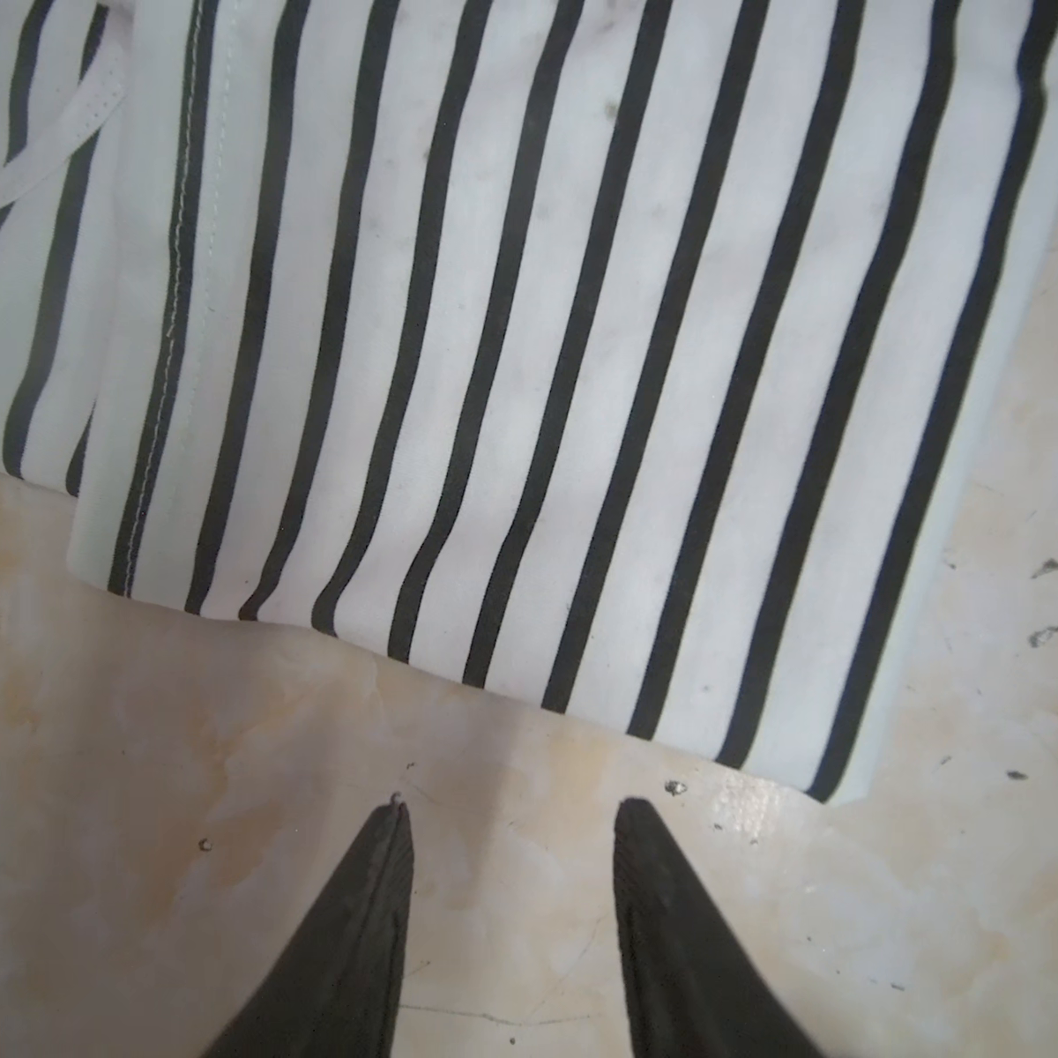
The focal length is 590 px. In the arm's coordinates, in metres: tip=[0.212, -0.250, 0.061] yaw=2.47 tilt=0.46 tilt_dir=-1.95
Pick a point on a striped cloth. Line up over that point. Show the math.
Striped cloth: pixel (540, 302)
Where the gripper would land: (525, 722)
Error right in the picture ≈ 0.004 m
Error up in the picture ≈ 0.096 m
Picture right, in the arm's axes = (cos(yaw), sin(yaw)) = (cos(2.47), sin(2.47)) = (-0.783, 0.622)
Picture up, in the arm's axes = (-sin(yaw), cos(yaw)) = (-0.622, -0.783)
Move = error right · picture right + error up · picture up = 0.004 · (-0.783, 0.622) + 0.096 · (-0.622, -0.783) = (-0.063, -0.073) m
Goal = tip + move = (0.212, -0.250) + (-0.063, -0.073) = (0.149, -0.323) m
Length of the move = √((-0.063)² + (-0.073)²) = 0.096 m
Lined up before the move (within 0.02 m)? 0.096 ≥ 0.02, so no
